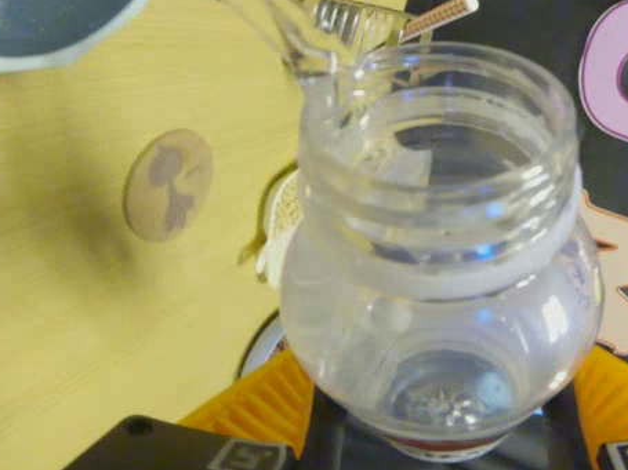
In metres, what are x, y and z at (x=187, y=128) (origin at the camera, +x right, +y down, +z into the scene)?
(-0.091, -0.078, 0.298)

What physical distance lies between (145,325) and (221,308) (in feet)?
0.349

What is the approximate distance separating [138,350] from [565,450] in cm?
32.3

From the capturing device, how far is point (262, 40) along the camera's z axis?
12.69 inches

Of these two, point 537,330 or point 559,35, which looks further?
point 559,35

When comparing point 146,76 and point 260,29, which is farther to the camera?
point 260,29

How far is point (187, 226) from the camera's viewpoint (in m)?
0.340

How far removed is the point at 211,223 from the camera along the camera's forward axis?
37.0 centimetres

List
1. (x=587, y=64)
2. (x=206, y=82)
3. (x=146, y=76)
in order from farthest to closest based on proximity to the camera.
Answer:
(x=587, y=64) > (x=206, y=82) > (x=146, y=76)

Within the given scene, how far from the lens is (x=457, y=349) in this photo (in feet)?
0.269

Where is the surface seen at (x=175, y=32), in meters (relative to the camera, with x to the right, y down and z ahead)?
(-0.093, -0.133, 0.244)

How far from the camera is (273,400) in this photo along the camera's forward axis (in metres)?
0.111

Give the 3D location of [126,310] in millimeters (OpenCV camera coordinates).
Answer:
(-139, 66, 306)

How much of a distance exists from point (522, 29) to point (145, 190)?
2.236 ft

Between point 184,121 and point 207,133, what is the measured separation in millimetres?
28

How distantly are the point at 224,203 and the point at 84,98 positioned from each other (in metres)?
0.176

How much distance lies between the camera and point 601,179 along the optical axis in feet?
2.110

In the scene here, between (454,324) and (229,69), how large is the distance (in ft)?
0.944

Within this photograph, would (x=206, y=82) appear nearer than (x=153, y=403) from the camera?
Yes

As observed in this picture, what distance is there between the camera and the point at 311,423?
3.95 inches

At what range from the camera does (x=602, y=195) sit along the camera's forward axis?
64.9 cm

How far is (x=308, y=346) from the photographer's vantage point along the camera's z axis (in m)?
0.098

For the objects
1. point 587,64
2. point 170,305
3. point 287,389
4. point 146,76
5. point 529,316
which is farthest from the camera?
point 587,64
